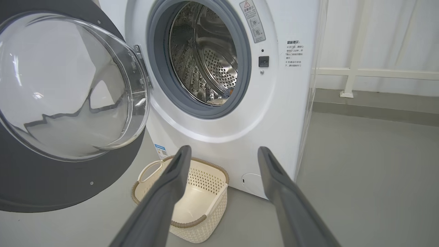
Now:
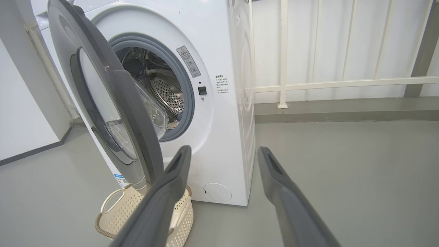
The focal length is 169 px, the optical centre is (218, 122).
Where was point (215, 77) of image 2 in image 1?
[287, 43]
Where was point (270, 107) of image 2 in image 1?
[330, 94]
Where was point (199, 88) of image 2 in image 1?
[260, 58]
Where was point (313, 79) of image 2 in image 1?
[395, 65]
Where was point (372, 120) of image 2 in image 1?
out of view
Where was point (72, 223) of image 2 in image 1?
[114, 182]
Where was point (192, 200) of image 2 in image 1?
[230, 187]
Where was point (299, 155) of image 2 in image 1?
[361, 158]
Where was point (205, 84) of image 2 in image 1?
[270, 52]
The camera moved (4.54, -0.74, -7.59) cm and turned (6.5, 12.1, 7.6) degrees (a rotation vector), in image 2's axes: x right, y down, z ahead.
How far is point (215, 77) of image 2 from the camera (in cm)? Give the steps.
Same point in image 1: (287, 43)
Lens distortion: small
With the camera's turn undone = (287, 43) rotated by (-6.5, -12.1, -7.6) degrees = (238, 63)
Shift in x = 238 - 215 = 23 px
Pixels from centre = 238 - 218 = 20 px
Depth = (focal length * move right - pixels from centre * move ahead) / shift = (169 * 4.54 - 20 * (-7.59)) / 23 = (767.26 - (-151.8)) / 23 = 919.06 / 23 = 40.0 cm
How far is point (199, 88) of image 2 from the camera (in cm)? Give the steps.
Same point in image 1: (260, 58)
Lens distortion: small
With the camera's turn undone = (260, 58) rotated by (-6.5, -12.1, -7.6) degrees = (216, 78)
Shift in x = 216 - 199 = 17 px
Pixels from centre = 216 - 218 = -2 px
Depth = (focal length * move right - pixels from centre * move ahead) / shift = (169 * 4.54 - (-2) * (-7.59)) / 17 = (767.26 - 15.18) / 17 = 752.08 / 17 = 44.2 cm
